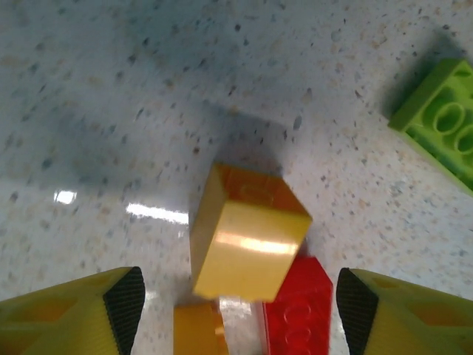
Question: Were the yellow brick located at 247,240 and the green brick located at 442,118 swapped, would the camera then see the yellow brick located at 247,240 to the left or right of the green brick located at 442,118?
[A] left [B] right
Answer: [B]

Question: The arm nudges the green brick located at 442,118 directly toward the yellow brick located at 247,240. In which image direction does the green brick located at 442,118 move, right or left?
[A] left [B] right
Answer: [A]

